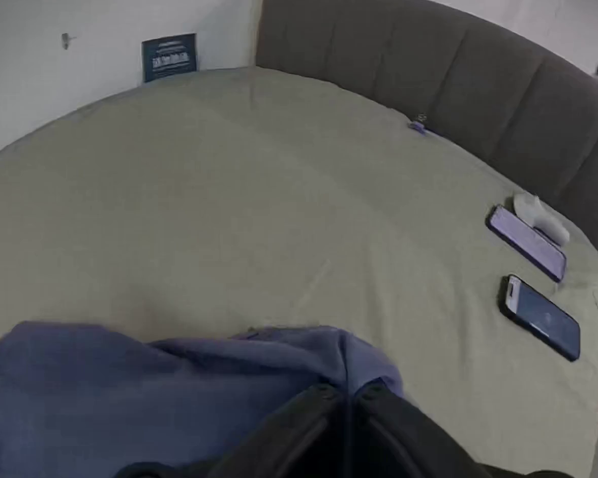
What depth does the camera see the white controller at (540, 213) at? A rough figure will do.
=> In this image, the depth of the white controller at (540, 213) is roughly 395 mm.
Quick one: depth of the surface at (482, 161)? A rough figure will do.
=> The scene depth at the surface at (482, 161) is 486 mm.
I want to know how far the white controller at (540, 213) is from the surface at (462, 251). A rough figure will do.
=> From the white controller at (540, 213) to the surface at (462, 251) it is 241 mm.
